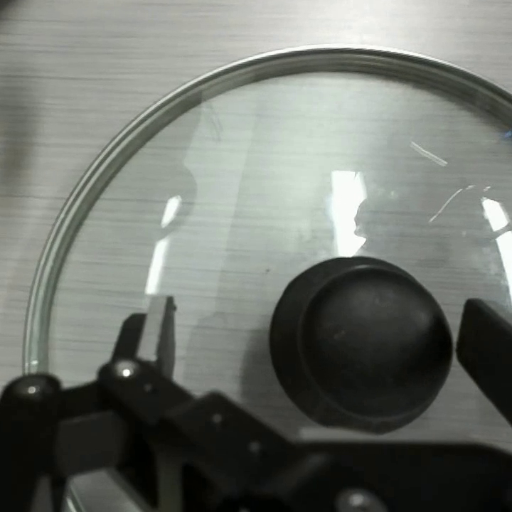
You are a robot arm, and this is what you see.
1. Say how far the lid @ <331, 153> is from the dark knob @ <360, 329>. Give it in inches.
Somewhere around 3.7 inches.
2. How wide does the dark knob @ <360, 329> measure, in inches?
Around 2.3 inches, I'd say.
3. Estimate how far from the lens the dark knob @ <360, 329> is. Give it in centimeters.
Estimated at 16.9 centimeters.
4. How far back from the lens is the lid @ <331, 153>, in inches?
Maybe 9.1 inches.
